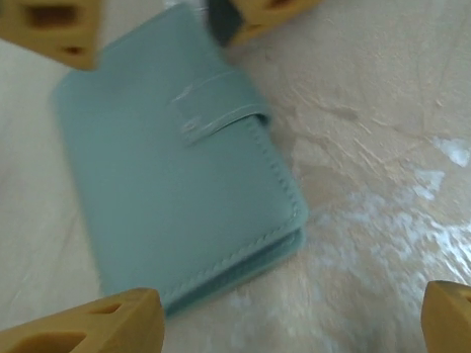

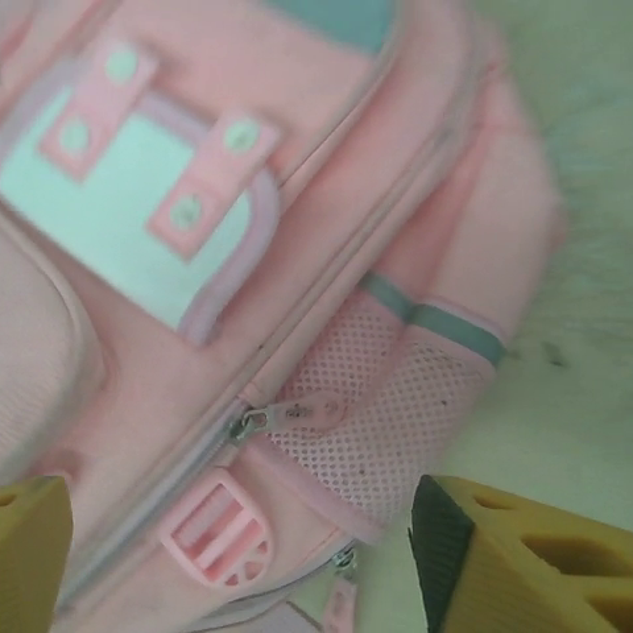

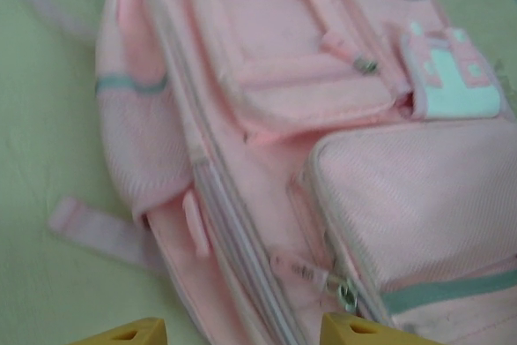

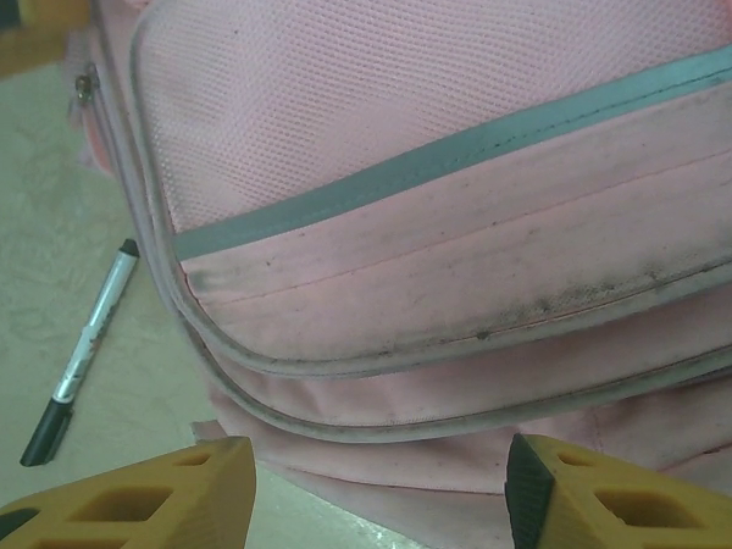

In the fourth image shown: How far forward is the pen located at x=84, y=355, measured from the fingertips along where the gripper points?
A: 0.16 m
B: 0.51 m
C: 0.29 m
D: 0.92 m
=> A: 0.16 m
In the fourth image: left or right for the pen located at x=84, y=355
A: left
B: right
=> A: left
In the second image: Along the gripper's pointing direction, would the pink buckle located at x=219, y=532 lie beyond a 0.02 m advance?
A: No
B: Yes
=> B: Yes
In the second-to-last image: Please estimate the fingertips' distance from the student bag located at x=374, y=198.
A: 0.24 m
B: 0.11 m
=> B: 0.11 m
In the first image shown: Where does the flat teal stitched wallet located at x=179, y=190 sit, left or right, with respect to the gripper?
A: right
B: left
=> B: left
